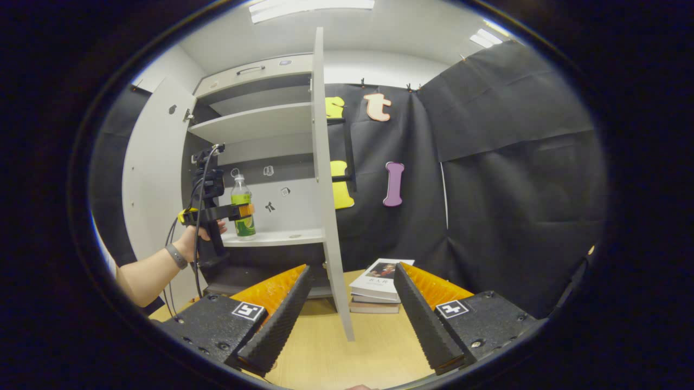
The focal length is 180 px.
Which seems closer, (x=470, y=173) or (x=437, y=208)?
(x=470, y=173)

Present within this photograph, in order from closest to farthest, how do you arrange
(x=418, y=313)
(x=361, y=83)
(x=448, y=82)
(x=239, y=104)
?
(x=418, y=313) < (x=239, y=104) < (x=448, y=82) < (x=361, y=83)

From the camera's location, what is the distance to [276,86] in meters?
0.475

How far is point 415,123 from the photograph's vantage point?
38.37 inches

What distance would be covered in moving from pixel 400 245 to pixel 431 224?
0.249 metres

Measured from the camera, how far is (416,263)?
1.026m

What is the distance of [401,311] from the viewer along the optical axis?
533mm

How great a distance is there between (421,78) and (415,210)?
4.178ft

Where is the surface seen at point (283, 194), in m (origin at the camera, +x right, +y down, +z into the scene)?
(-0.266, -0.024, 0.678)

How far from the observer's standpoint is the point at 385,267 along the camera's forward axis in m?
0.712

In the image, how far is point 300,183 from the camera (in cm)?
68.6

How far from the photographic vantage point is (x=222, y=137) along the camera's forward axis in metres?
0.531

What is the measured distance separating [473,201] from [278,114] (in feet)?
3.319

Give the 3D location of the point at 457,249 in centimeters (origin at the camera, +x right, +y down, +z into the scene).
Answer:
(68.8, 36.1, 89.2)

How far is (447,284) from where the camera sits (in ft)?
0.301

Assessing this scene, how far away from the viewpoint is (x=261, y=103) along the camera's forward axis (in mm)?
572

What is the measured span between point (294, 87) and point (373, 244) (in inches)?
38.78

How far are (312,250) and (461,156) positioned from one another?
956mm

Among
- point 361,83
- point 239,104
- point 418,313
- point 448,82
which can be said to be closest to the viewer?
point 418,313

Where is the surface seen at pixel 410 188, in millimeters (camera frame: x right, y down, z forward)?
(376, -75, 987)

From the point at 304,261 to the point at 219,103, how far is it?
2.939 feet

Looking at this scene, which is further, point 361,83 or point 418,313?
point 361,83

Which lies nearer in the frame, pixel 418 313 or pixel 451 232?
pixel 418 313
